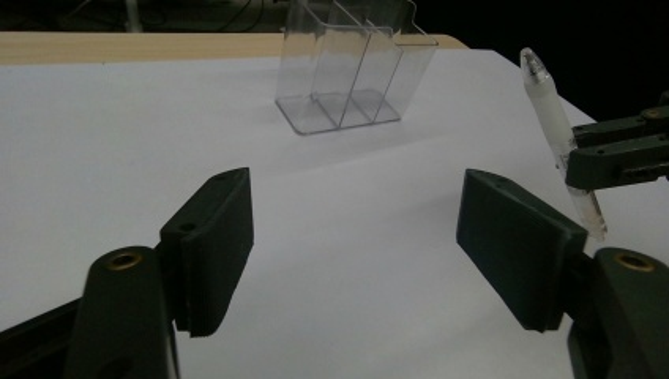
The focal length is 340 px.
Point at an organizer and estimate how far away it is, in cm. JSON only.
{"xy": [358, 51], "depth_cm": 26.8}
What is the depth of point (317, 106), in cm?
29.3
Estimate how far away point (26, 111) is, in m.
0.250
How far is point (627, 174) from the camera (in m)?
0.173
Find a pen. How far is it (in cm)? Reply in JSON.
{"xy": [537, 79], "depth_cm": 16.0}
